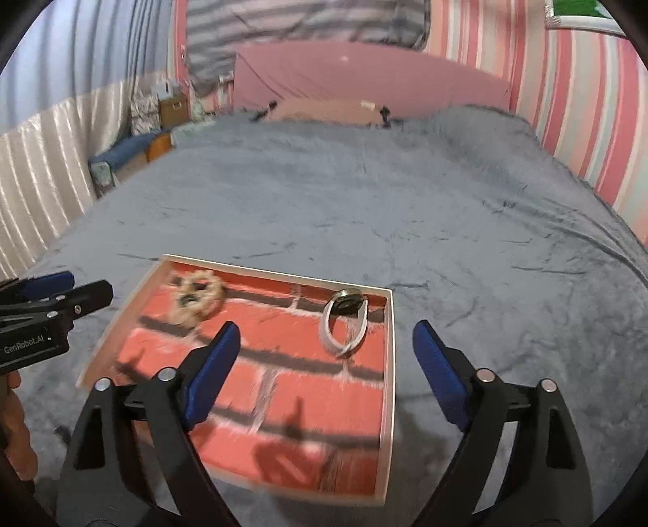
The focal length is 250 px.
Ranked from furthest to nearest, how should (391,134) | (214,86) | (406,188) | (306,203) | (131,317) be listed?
1. (214,86)
2. (391,134)
3. (406,188)
4. (306,203)
5. (131,317)

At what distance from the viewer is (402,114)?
1389 mm

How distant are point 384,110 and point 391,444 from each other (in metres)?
1.699

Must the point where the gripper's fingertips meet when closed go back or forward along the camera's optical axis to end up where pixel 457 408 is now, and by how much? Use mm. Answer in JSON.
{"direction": "back", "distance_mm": 64}

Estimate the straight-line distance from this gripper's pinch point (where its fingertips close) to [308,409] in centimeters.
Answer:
14.2

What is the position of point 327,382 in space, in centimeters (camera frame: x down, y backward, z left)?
(13.0, -23.8, -0.3)

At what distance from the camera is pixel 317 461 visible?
0.173 meters

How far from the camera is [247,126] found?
109.9 centimetres

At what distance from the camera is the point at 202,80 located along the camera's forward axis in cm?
141.6

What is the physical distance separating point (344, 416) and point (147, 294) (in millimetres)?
301

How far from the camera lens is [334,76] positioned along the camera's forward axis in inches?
52.23

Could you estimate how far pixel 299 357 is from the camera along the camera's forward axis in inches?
10.22

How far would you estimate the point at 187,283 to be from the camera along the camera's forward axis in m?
0.296

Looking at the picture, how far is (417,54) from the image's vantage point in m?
1.159

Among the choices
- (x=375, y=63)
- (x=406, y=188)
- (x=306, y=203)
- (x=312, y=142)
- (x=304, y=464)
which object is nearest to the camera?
(x=304, y=464)

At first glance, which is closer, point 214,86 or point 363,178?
point 363,178

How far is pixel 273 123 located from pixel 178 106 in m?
1.175

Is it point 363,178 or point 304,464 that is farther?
point 363,178

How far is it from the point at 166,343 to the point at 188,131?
1.747 meters

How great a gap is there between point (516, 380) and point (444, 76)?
1761 mm

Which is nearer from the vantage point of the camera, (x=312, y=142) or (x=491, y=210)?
(x=491, y=210)

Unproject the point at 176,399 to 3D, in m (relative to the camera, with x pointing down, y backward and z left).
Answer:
(0.046, -0.062, 0.048)

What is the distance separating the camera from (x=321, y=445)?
185 mm

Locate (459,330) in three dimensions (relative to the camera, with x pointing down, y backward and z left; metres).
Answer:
(0.097, -0.290, -0.180)

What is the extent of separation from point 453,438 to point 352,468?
0.109 meters

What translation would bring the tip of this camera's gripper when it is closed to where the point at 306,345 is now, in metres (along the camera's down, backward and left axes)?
(0.063, -0.143, 0.021)

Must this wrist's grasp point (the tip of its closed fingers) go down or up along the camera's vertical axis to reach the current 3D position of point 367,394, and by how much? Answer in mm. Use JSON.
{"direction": "down", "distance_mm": 103}
